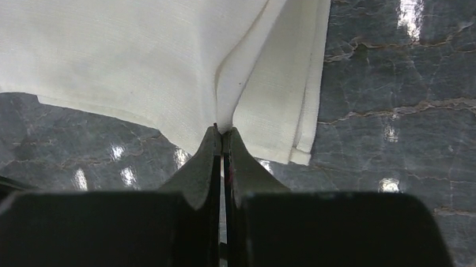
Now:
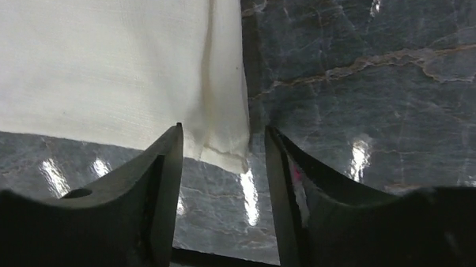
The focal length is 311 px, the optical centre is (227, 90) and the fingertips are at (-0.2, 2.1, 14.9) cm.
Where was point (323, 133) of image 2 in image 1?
[384, 157]
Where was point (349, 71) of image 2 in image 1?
[413, 110]
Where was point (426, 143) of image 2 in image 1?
[474, 175]
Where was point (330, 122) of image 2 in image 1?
[392, 149]
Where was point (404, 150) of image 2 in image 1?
[454, 179]
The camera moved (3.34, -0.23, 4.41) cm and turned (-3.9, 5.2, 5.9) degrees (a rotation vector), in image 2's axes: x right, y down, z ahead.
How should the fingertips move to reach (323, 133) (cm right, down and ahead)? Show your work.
Same point in image 1: (384, 157)
Lens distortion: small, but the parallax is too slight for a reliable depth
Estimated depth ~ 14.9 cm
Right of the camera = (x - centre x) * depth / focal length = (323 - 227) * 14.9 / 311 = 4.6 cm
Down from the camera = (y - centre y) * depth / focal length = (133 - 90) * 14.9 / 311 = 2.1 cm
Offset = (right, down, depth) - fingertips = (4.6, 2.1, 14.9) - (-0.2, 2.1, 14.9) = (4.8, 0.0, 0.0) cm
If I closed now, would that point be between the fingertips? maybe
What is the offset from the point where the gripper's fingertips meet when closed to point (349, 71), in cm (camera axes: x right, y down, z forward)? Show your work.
Same point in image 1: (413, 110)
Lens distortion: small
Corrected for the turn = (413, 110) rotated by (3.9, -5.2, -5.9) degrees = (377, 71)
Shift in x = 377 - 349 = 28 px
Pixels from centre = 377 - 227 = 150 px
Depth = (focal length * move right - pixels from centre * move ahead) / shift = (311 * 3.34 - 150 * 4.41) / 28 = (1038.74 - 661.5) / 28 = 377.24 / 28 = 13.5 cm
Right of the camera = (x - centre x) * depth / focal length = (349 - 227) * 13.5 / 311 = 5.3 cm
Down from the camera = (y - centre y) * depth / focal length = (71 - 90) * 13.5 / 311 = -0.8 cm
Offset = (right, down, depth) - fingertips = (5.3, -0.8, 13.5) - (-0.2, 2.1, 14.9) = (5.5, -2.9, -1.4) cm
If I closed now, would that point be between the fingertips? no
